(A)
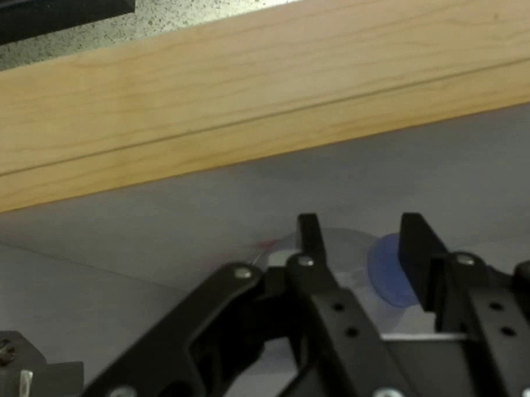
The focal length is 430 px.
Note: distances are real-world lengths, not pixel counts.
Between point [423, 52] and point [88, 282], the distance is 225 millimetres.
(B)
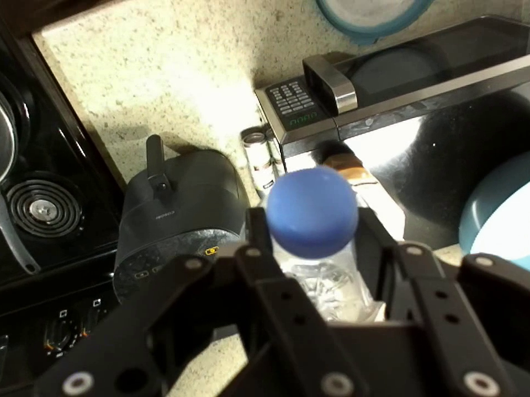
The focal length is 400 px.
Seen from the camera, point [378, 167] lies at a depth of 660 millimetres.
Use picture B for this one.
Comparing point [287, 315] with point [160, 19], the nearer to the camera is point [287, 315].
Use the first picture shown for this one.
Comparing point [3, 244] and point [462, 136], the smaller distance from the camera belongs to point [462, 136].
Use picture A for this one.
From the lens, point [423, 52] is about 157 millimetres away.
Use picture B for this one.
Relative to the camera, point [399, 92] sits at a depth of 642 millimetres.
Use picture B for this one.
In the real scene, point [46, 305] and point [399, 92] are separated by 810 millimetres, point to point.
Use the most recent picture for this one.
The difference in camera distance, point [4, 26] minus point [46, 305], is -201 millimetres.
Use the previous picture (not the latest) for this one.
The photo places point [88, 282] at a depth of 266 millimetres.
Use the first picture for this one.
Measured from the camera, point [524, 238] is 379 millimetres away.
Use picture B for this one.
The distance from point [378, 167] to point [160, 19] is 472 millimetres.
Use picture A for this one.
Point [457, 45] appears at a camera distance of 155 millimetres.
